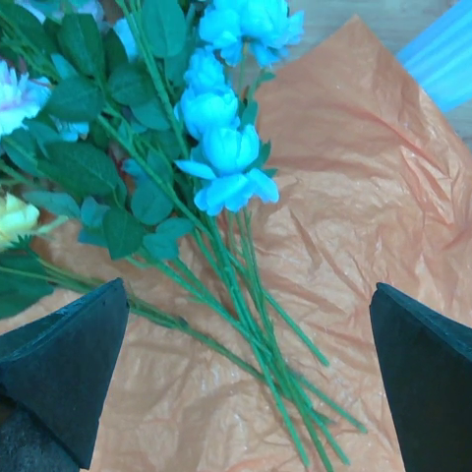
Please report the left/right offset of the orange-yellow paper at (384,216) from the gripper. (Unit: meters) 0.132 metres to the right
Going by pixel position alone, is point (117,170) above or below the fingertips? Above
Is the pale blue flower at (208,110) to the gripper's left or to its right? Left
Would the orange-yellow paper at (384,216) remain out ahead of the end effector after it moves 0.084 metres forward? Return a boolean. True
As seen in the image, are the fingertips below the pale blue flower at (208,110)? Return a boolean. True
